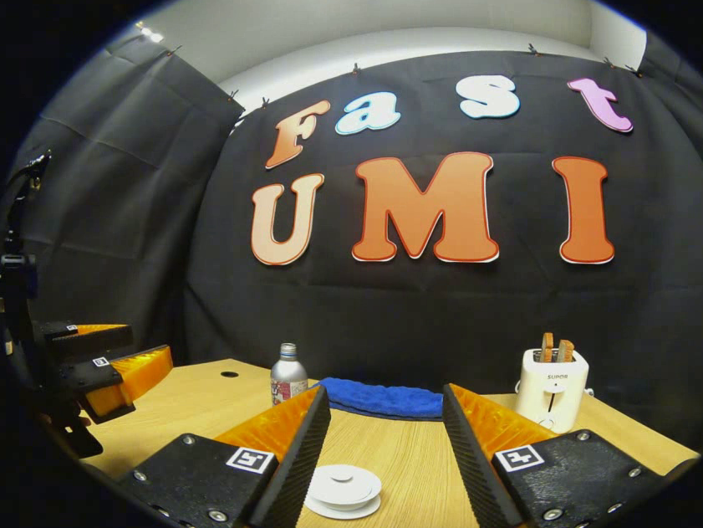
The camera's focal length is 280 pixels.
The blue cloth near column 384, row 400 lies at a distance from the spot at column 176, row 337 of about 88 cm.
The picture puts the spot at column 359, row 231 at a depth of 72 cm.
The picture puts the toaster near column 551, row 387 at a depth of 28 cm.
Going straight from the spot at column 359, row 231 to the toaster near column 551, row 387 covers 61 cm.
Measured from the camera, the blue cloth near column 384, row 400 is 53 cm away.
Of the spot at column 290, row 335 and the spot at column 247, row 442, the one farther from the camera is the spot at column 290, row 335.
